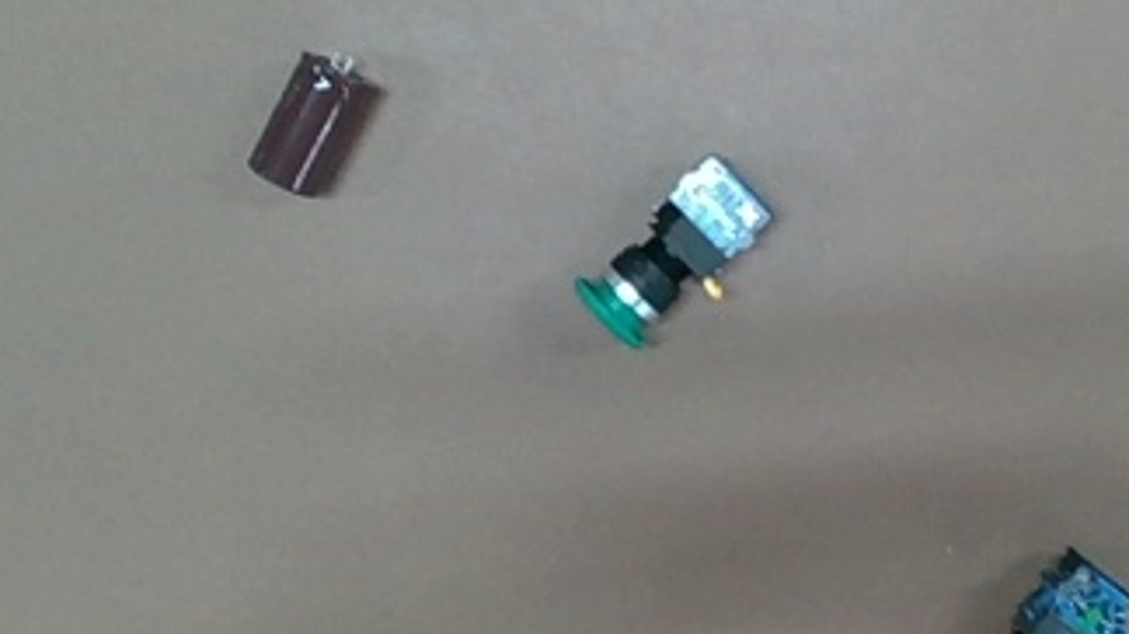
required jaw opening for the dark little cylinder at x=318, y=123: 0.03 m.
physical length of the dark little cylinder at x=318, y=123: 0.05 m.
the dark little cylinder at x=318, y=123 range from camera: 0.52 m.
